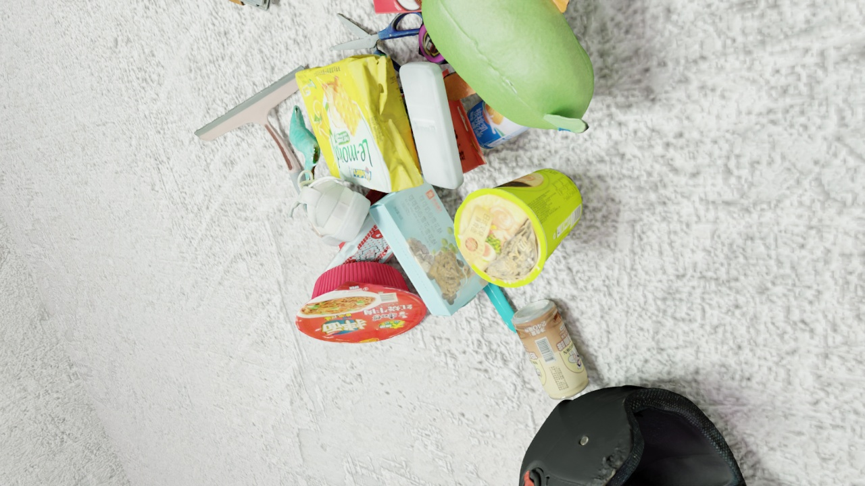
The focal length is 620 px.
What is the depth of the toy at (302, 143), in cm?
90.1
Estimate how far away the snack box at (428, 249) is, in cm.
80.0
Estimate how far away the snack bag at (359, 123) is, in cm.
77.6
